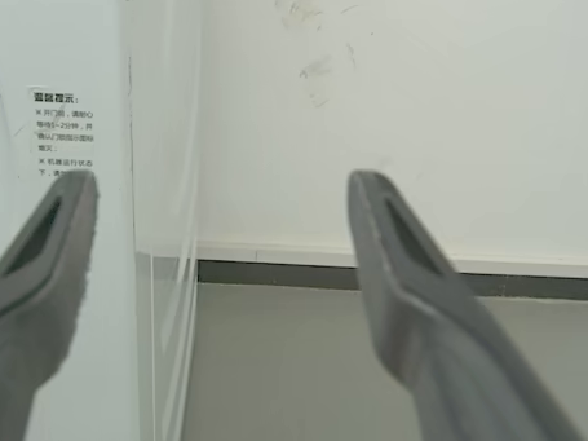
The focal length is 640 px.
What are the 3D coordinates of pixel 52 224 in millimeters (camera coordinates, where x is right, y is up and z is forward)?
(-37, -1, 95)

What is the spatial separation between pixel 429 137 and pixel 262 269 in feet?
1.127

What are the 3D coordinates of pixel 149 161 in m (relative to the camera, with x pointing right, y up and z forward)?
(-0.089, 0.036, 0.383)

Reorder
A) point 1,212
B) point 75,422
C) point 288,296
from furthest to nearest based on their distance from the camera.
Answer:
point 288,296 → point 75,422 → point 1,212

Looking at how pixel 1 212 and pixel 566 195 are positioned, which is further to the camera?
pixel 566 195

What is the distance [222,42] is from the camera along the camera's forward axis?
3.004 ft

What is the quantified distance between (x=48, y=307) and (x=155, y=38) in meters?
0.326

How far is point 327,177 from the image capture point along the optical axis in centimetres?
101.4

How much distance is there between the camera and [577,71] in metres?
0.950

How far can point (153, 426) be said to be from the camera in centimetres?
46.6

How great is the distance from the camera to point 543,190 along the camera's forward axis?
3.377 feet

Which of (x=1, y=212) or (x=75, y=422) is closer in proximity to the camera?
(x=1, y=212)

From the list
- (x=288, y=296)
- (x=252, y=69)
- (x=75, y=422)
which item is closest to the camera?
(x=75, y=422)

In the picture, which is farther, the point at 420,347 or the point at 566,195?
the point at 566,195

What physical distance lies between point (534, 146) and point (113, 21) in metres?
0.835

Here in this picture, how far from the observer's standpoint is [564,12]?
0.912 metres

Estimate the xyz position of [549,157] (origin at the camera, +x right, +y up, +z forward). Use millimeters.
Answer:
(382, 98, 1005)

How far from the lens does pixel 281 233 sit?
41.56 inches

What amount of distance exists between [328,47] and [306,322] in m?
0.423

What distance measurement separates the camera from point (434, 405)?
0.281 feet

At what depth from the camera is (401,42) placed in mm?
924

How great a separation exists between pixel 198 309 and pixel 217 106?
0.325 m

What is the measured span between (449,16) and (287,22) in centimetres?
22.8
